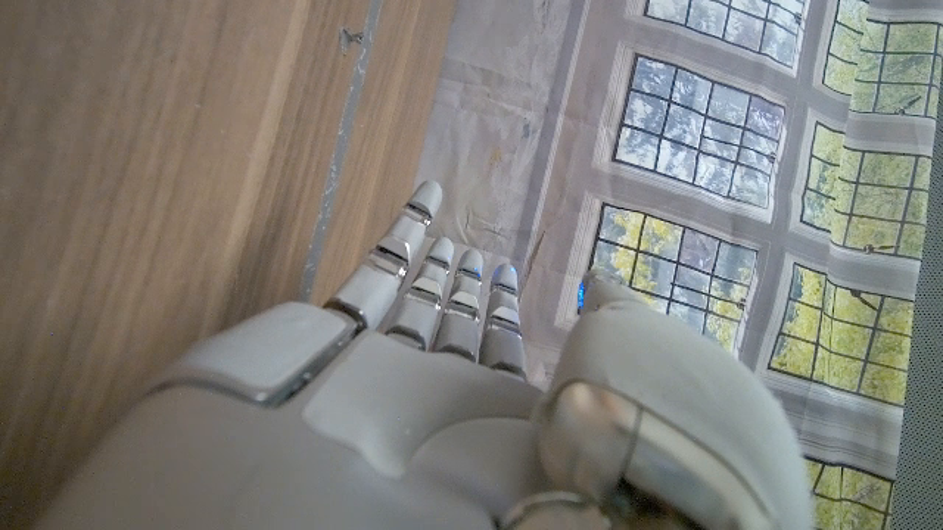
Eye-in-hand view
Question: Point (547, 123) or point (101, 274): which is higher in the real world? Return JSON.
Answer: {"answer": "point (547, 123)"}

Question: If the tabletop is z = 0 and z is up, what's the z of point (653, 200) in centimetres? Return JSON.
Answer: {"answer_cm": 37.1}

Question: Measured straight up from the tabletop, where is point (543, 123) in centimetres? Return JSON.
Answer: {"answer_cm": 17.7}

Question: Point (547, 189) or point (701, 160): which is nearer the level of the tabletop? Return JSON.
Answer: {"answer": "point (547, 189)"}

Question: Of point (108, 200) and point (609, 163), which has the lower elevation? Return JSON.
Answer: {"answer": "point (108, 200)"}

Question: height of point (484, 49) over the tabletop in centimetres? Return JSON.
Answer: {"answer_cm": 6.1}

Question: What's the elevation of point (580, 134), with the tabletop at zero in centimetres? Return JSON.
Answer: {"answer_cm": 23.7}

